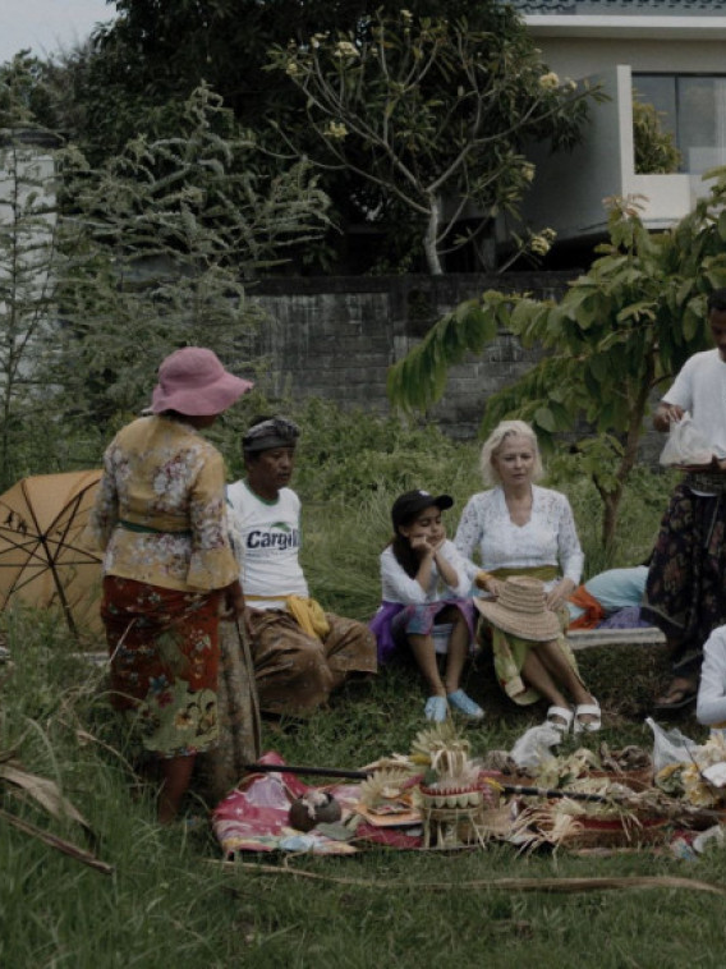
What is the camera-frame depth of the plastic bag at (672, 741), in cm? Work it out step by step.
Edges: (654, 720), (654, 771)
Real span across the view ≈ 21.6 cm
Span in pixels = 771 − 720 = 51 px
Focal length ≈ 1650 px
Distance from the camera = focal length × real span / span in pixels = 1650 × 21.6 / 51 = 698.8 cm
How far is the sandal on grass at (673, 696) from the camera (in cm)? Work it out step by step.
Edges: (657, 698), (695, 698)
Real span across the view ≈ 19.2 cm
Span in pixels = 695 − 657 = 38 px
Distance from the camera = focal length × real span / span in pixels = 1650 × 19.2 / 38 = 833.7 cm
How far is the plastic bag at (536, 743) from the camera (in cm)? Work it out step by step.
Edges: (516, 767), (555, 727)
Real span across the view ≈ 25.9 cm
Span in pixels = √((555 − 516)² + (767 − 727)²) = 56 px
Distance from the camera = focal length × real span / span in pixels = 1650 × 25.9 / 56 = 763.1 cm
